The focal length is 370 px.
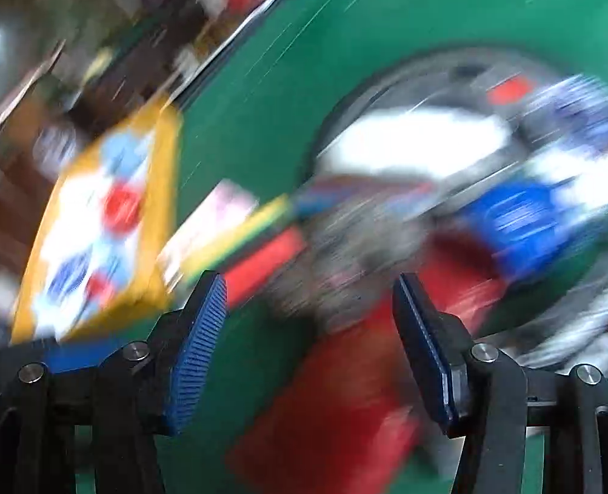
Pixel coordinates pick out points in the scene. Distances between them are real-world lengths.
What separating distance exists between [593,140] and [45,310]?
48.1 centimetres

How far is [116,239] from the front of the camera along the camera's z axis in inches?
13.68

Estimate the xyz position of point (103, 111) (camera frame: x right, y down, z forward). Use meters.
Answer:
(-0.546, -0.346, 0.857)

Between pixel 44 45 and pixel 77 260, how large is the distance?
9.933ft

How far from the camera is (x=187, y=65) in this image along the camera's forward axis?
196.5cm

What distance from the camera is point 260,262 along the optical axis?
9.06 inches

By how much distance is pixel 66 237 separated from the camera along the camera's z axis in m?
0.389

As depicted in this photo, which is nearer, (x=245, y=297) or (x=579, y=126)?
(x=579, y=126)

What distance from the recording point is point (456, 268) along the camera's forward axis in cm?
16.2

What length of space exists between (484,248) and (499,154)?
2.64 inches

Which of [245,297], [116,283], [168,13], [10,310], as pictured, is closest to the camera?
[245,297]

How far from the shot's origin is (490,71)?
243mm

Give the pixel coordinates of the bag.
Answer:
(343,432)

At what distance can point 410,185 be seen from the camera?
19.2cm

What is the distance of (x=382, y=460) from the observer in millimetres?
130

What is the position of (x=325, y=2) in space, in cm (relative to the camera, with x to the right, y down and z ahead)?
(3.4, -37.8, 49.1)

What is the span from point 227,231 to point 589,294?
227 millimetres

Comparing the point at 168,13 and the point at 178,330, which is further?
the point at 168,13
